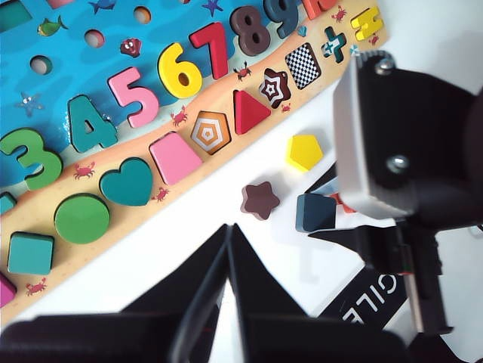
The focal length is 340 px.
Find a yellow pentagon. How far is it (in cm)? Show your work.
Pixel: (304, 151)
Edge pixels: (304, 135), (304, 171)
Apparent span = 171 - 135 = 36 px
Real span ≈ 2.8 cm
Distance = focal length × real span / apparent span = 340 × 2.8 / 36 = 26.4 cm
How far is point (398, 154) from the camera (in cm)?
11.8
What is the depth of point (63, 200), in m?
0.195
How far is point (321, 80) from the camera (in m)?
0.282
